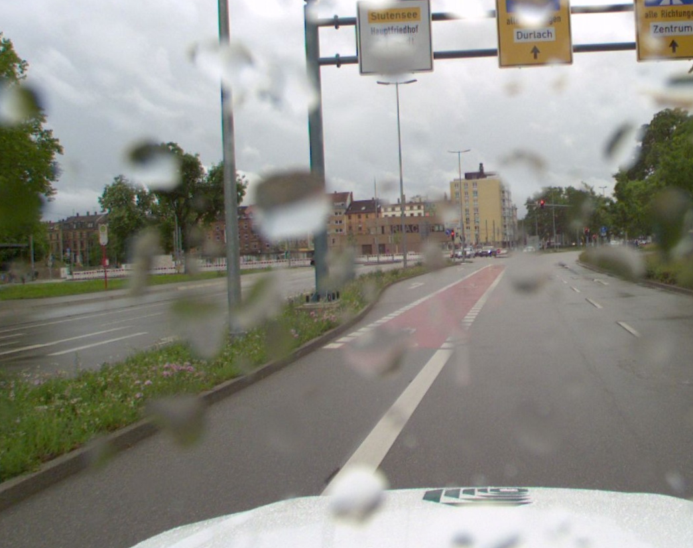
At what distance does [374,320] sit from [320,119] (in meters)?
4.89

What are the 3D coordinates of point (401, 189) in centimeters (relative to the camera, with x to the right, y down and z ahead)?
(381, -538, 4122)

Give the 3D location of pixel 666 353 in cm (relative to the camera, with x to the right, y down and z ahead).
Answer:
(435, 109, 811)

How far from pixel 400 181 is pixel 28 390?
3569 cm

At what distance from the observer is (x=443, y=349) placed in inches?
380

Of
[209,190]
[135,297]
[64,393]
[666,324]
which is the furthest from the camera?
[209,190]

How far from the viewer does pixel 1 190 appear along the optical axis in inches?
1727

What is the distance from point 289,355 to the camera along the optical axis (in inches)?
371

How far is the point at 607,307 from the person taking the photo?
15062 mm

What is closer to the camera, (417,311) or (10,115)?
(417,311)

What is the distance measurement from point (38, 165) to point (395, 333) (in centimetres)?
4136

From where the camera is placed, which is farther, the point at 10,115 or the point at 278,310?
the point at 10,115

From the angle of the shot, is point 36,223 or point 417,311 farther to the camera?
point 36,223

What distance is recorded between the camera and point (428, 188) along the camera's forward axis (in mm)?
63691

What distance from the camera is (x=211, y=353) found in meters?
8.94

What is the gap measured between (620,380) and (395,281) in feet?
77.1

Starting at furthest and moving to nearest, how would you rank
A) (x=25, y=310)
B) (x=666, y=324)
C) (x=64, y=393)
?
(x=25, y=310) → (x=666, y=324) → (x=64, y=393)

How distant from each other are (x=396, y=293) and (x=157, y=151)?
121 feet

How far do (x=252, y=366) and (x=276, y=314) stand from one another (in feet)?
17.4

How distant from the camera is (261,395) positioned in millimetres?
7550

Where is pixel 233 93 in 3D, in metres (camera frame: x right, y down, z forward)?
(-1.70, -2.87, 10.72)

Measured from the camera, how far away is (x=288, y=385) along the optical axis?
7.75 m

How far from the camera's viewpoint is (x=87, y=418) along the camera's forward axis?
570cm
